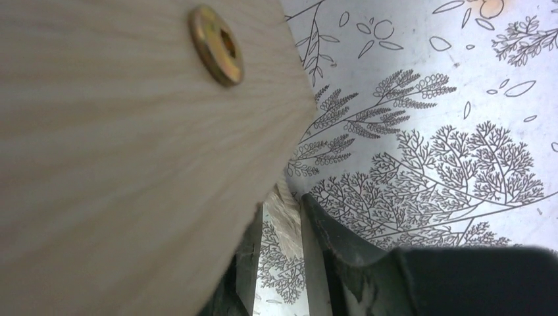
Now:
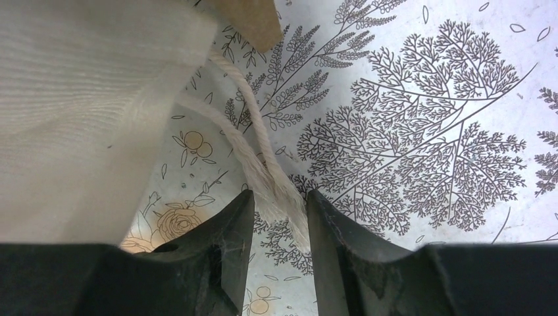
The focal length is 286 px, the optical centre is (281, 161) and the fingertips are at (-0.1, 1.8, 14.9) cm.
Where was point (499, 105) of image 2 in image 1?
[514, 214]
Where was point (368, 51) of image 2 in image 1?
[399, 129]
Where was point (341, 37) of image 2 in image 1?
[376, 110]
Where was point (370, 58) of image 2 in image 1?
[398, 137]
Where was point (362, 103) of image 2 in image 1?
[380, 174]
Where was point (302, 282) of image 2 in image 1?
[282, 308]
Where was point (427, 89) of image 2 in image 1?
[446, 179]
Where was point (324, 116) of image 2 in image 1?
[340, 176]
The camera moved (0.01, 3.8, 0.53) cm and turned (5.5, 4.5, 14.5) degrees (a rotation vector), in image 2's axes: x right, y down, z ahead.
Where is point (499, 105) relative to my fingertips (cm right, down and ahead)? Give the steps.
Same point in image 1: (514, 214)
Lens distortion: small
Corrected for the turn = (514, 214) rotated by (-5.5, -4.5, -14.5) degrees = (490, 184)
Parallax in y = 184 - 105 = 79 px
Pixels from centre = 184 - 161 = 23 px
Depth = (focal length * move down - pixels from centre * move ahead) / parallax = (286 * 3.8 - 23 * 0.53) / 79 = (1086.8 - 12.19) / 79 = 1074.61 / 79 = 13.6 cm
Right of the camera ≈ 10.5 cm
Down from the camera ≈ -2.7 cm
From the fingertips = (right, down, depth) - fingertips = (10.5, -2.7, 13.6) - (-0.1, 1.8, 14.9) = (10.6, -4.5, -1.3) cm
Between the fingers? no
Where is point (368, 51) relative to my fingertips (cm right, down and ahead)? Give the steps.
Same point in image 1: (399, 129)
Lens distortion: small
Corrected for the turn = (399, 129) rotated by (-5.5, -4.5, -14.5) degrees = (365, 132)
Parallax in y = 132 - 51 = 81 px
Pixels from centre = 132 - 161 = -29 px
Depth = (focal length * move down - pixels from centre * move ahead) / parallax = (286 * 3.8 - (-29) * 0.53) / 81 = (1086.8 - (-15.37)) / 81 = 1102.17 / 81 = 13.6 cm
Right of the camera = (x - centre x) * depth / focal length = (368 - 281) * 13.6 / 286 = 4.1 cm
Down from the camera = (y - centre y) * depth / focal length = (51 - 161) * 13.6 / 286 = -5.2 cm
From the fingertips = (right, down, depth) - fingertips = (4.1, -5.2, 13.6) - (-0.1, 1.8, 14.9) = (4.2, -7.0, -1.3) cm
Between the fingers? no
